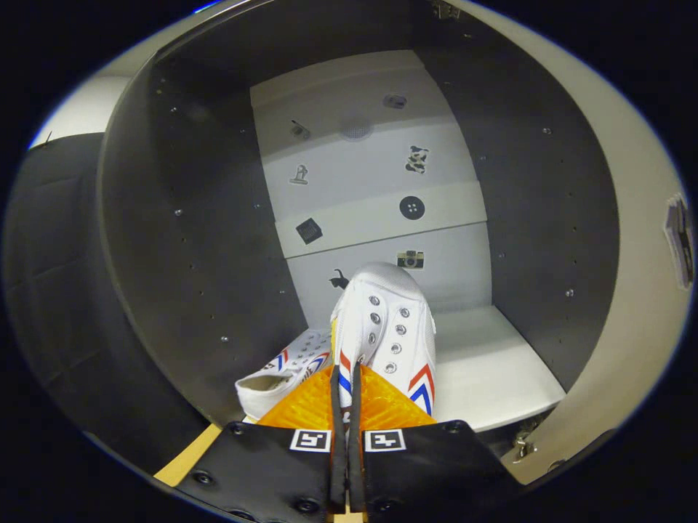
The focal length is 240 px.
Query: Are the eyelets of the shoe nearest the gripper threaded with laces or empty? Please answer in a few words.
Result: Empty, without laces
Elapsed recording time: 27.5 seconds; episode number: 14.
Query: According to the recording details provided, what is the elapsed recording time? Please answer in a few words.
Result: 27.5 seconds
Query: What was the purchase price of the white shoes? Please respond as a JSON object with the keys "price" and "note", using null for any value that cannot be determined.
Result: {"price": null, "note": "The price cannot be determined from the photo."}
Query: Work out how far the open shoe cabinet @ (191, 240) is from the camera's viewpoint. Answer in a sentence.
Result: I'd estimate 20.4 cm.
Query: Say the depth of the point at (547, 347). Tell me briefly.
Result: Close to 16.9 cm.
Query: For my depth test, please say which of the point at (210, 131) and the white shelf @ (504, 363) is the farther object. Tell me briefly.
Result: The point at (210, 131).
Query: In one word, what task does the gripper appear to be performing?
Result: Grasping
